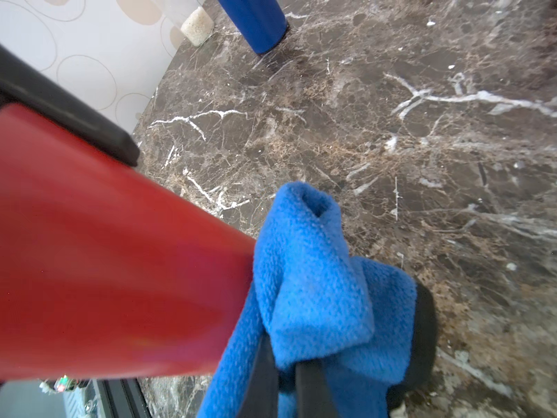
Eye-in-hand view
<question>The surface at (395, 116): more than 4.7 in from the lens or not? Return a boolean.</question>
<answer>true</answer>
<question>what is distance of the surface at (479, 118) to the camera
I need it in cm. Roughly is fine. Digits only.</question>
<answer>17</answer>
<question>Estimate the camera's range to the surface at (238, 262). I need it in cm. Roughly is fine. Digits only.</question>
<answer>10</answer>
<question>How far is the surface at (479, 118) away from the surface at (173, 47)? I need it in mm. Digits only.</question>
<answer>714</answer>
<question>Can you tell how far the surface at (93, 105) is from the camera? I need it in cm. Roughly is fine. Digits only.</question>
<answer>56</answer>
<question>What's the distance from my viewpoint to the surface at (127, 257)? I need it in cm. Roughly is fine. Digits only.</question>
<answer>7</answer>
